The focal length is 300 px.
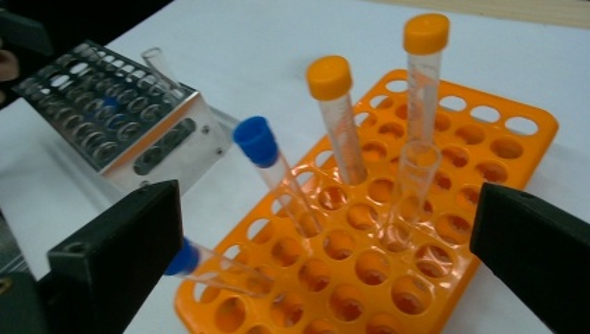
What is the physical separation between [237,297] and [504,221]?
0.459ft

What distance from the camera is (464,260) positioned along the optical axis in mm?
153

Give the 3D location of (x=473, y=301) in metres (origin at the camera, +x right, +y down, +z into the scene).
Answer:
(0.109, 0.082, 0.183)

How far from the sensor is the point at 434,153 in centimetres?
11.9

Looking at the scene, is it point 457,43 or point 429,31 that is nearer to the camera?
point 429,31

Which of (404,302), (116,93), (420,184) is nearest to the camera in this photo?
(420,184)

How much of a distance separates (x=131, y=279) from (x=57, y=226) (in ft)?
1.021

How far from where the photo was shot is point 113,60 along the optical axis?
33.3cm

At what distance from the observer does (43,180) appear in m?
0.351

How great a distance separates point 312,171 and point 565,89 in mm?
237

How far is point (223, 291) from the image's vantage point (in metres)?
0.171

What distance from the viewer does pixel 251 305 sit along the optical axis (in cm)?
16.4

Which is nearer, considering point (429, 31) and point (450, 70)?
point (429, 31)

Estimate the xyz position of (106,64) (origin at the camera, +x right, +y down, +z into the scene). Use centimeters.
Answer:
(-20.4, -11.1, 32.5)

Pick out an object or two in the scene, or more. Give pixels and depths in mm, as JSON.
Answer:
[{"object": "lowest blue cap", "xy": [184, 256], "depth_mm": 94}]

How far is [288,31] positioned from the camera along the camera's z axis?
427 mm

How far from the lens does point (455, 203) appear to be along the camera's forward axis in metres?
0.172

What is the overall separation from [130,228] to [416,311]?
0.139 meters
